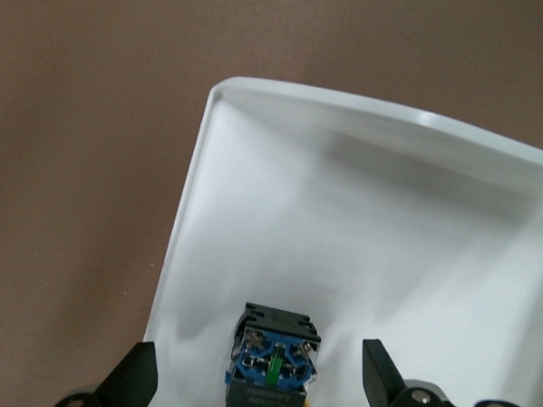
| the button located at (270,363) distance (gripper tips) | 1.5cm. |
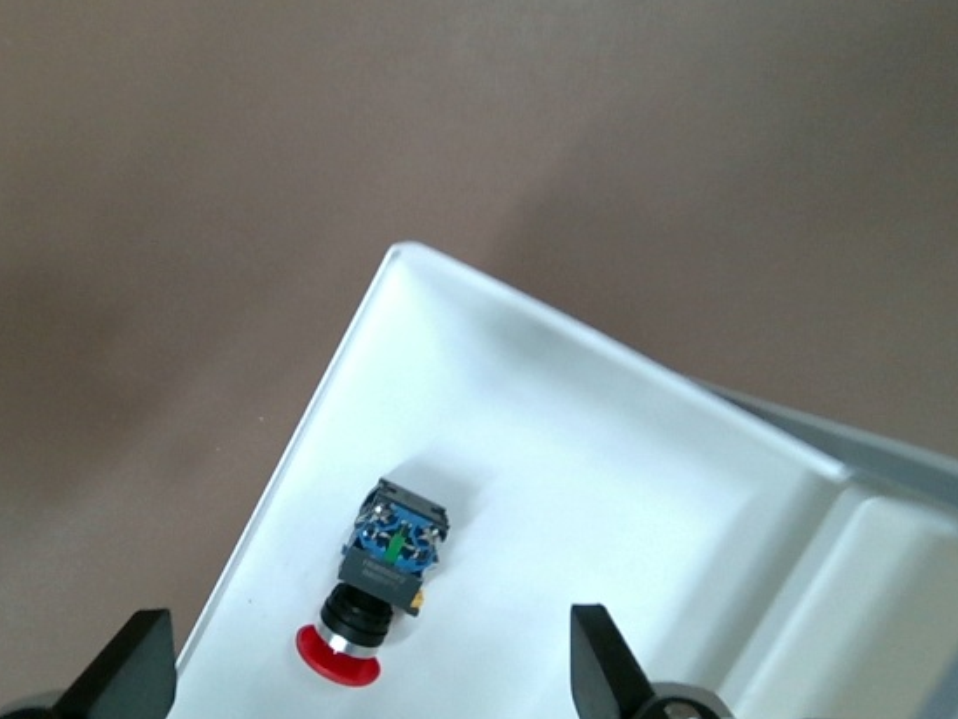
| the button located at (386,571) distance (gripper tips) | 11.4cm. |
